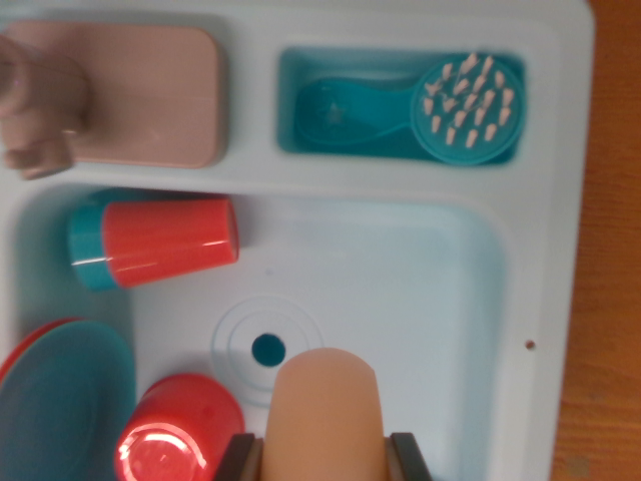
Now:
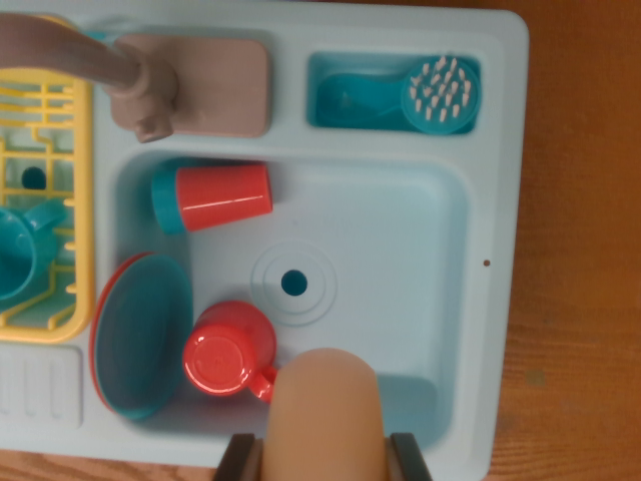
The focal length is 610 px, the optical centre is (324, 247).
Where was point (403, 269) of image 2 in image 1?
[411, 334]
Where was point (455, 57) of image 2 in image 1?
[490, 55]
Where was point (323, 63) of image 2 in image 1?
[302, 63]
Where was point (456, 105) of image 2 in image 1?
[490, 124]
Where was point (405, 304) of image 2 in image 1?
[413, 379]
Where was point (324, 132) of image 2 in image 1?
[302, 160]
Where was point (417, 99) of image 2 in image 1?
[433, 115]
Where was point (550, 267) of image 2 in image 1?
[600, 327]
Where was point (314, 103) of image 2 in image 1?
[291, 118]
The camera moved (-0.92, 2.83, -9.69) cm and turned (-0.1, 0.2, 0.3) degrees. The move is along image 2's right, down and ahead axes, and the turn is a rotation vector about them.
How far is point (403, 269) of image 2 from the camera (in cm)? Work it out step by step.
Same point in image 1: (411, 334)
Lens distortion: small
Without the rotation = (411, 334) rotated by (0.1, -0.2, -0.3) degrees = (409, 332)
Shift in y = 332 - 269 = 63 px
Pixels from centre = 332 - 247 = 85 px
Depth = (focal length * move down - pixels from centre * move ahead) / shift = (610 * 2.83 - 85 * (-9.69)) / 63 = (1726.3 - (-823.65)) / 63 = 2549.95 / 63 = 40.5 cm
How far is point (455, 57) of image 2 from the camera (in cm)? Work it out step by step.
Same point in image 1: (490, 55)
Lens distortion: small
Without the rotation = (490, 55) rotated by (0.1, -0.2, -0.3) degrees = (487, 53)
Shift in x = 487 - 455 = 32 px
Pixels from centre = 487 - 324 = 163 px
Depth = (focal length * move right - pixels from centre * move ahead) / shift = (610 * (-0.92) - 163 * (-9.69)) / 32 = (-561.2 - (-1579.47)) / 32 = 1018.27 / 32 = 31.8 cm
